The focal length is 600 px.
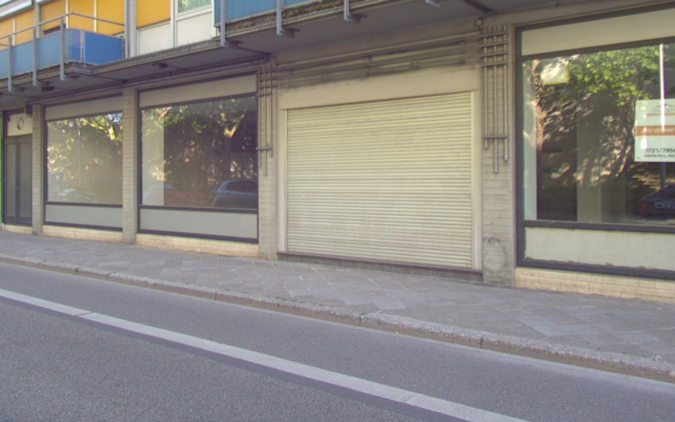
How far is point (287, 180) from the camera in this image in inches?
408

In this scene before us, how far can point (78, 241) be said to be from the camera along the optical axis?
45.4ft

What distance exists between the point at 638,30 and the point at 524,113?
152cm

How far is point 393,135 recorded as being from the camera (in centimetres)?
924

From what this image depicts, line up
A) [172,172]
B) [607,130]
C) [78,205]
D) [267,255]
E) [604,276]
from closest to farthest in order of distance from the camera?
[604,276] → [267,255] → [607,130] → [78,205] → [172,172]

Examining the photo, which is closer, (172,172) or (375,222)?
(375,222)

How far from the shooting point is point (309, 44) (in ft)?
31.8

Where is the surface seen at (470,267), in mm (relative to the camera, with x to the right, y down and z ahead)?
(1789, 738, 8642)

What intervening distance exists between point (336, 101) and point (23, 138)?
10.3m

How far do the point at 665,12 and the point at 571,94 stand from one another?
220 inches

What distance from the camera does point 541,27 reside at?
798 centimetres

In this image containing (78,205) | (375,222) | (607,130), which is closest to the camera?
(375,222)

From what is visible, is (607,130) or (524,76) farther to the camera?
(607,130)

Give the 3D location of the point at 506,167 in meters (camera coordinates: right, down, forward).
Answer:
(2.17, -0.57, 8.22)

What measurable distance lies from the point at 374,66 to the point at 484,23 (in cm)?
176

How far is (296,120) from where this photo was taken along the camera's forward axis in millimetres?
10186

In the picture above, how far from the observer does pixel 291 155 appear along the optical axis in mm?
10287

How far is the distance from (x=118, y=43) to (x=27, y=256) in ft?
15.8

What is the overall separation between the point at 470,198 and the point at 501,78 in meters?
1.62

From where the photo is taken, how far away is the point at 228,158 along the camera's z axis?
20751 mm

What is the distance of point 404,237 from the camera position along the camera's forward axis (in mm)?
9206

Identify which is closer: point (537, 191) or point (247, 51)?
point (537, 191)

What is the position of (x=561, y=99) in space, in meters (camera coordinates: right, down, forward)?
(4.49, -2.22, 12.82)
